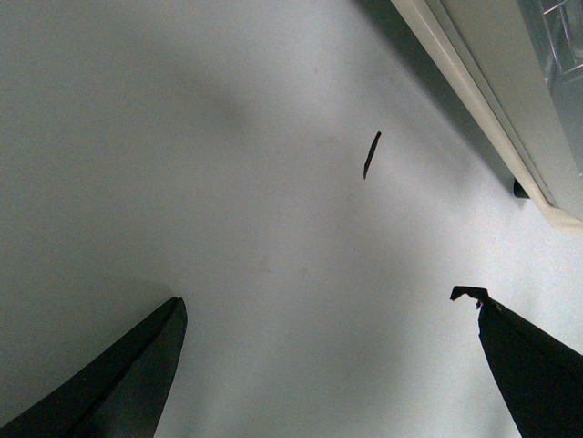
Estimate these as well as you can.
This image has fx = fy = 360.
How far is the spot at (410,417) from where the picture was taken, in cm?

19.6 centimetres

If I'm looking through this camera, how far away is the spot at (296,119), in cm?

12.8 centimetres

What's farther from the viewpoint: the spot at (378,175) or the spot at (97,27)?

the spot at (378,175)

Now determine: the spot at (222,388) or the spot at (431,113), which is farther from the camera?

the spot at (431,113)

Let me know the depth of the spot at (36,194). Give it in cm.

8.1 centimetres

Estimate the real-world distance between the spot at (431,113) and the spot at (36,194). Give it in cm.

17.9 centimetres

